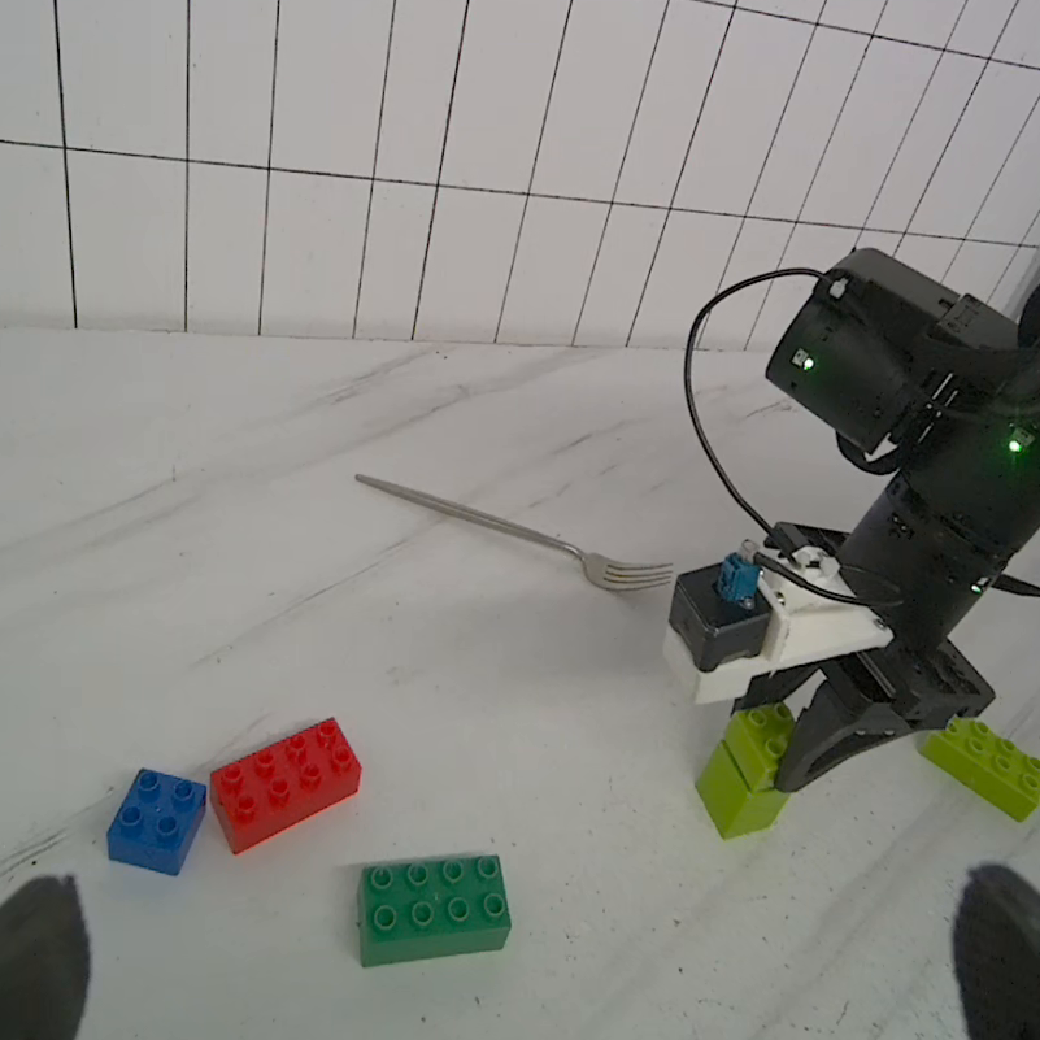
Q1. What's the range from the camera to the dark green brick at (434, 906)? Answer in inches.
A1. 14.6 inches

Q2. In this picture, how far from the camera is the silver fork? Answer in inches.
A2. 22.3 inches

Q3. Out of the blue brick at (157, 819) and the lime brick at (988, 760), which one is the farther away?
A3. The lime brick

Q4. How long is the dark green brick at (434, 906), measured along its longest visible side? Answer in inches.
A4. 2.5 inches

